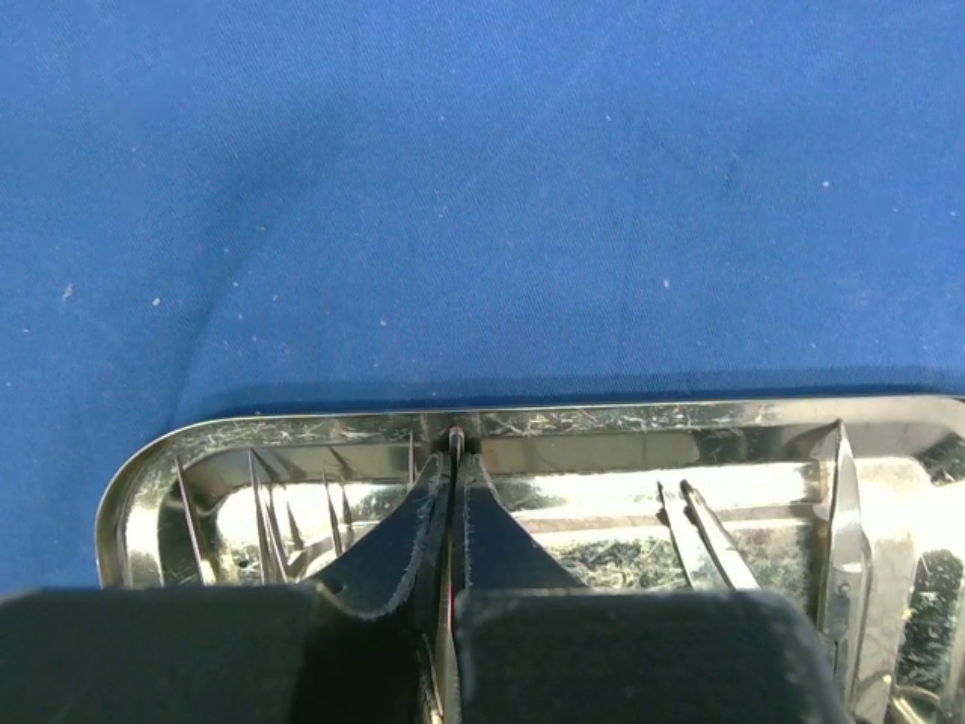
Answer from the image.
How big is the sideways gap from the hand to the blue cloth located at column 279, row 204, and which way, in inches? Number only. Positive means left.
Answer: 1.5
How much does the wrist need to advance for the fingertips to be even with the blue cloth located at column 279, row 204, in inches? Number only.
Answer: 1.3
